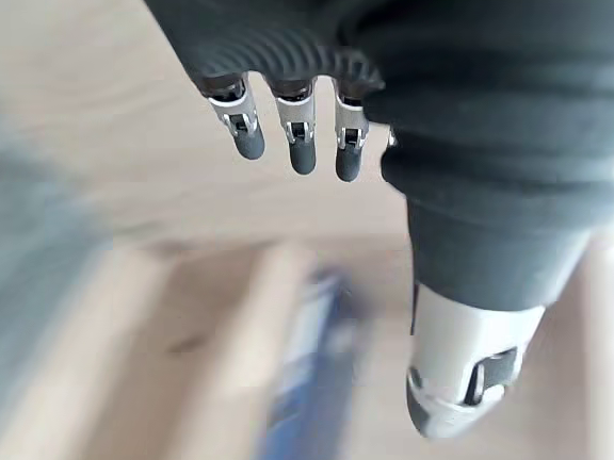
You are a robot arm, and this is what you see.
The z-distance from the camera to the surface at (301, 31) is 69 mm.
In terms of distance to the camera, between the surface at (53, 243) and the surface at (495, 348) the larger belongs to the surface at (53, 243).
The distance of the surface at (53, 243) from the surface at (495, 348) is about 732 mm.
In this photo, of the surface at (198, 13) and the surface at (143, 315), the more distant one is the surface at (143, 315).
Measured from the camera, the surface at (592, 170) is 50 mm away.
The surface at (433, 349) appears at a camera distance of 81 mm.
